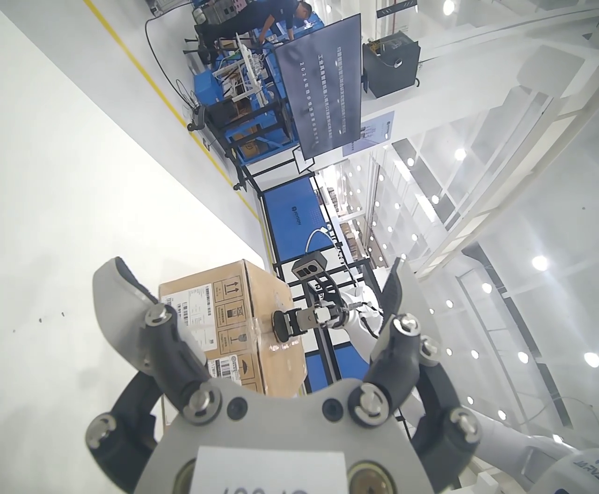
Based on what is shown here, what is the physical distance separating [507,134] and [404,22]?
2.569m

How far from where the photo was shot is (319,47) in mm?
1989

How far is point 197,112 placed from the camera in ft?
7.783

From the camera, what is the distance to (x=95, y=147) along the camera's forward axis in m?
0.332

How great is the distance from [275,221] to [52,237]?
3812 mm

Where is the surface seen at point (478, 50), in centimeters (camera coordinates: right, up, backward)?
(301.4, 314.7, -312.0)

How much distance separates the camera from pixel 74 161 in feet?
0.959

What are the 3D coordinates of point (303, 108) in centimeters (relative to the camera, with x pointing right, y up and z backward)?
(20.0, 160.8, -247.7)

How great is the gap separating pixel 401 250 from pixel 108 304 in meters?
6.548

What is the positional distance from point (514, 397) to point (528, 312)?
1.670 m

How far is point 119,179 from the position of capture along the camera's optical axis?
14.35 inches

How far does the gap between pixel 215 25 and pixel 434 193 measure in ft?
16.166

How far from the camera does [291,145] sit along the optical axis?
11.042ft

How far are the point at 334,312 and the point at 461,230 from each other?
5332mm

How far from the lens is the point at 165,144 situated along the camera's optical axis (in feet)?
5.712

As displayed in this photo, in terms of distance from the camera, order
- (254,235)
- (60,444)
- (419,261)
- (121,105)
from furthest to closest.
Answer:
(419,261) > (254,235) > (121,105) > (60,444)

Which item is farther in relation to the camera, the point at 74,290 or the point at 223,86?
the point at 223,86

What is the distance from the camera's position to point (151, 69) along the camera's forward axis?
6.005ft

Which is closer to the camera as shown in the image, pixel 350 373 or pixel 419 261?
pixel 350 373

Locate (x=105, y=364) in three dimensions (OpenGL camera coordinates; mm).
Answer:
(-219, -138, -258)

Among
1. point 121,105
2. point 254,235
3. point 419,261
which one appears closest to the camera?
point 121,105

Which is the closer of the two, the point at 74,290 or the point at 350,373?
the point at 74,290

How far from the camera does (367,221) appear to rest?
584.9 centimetres
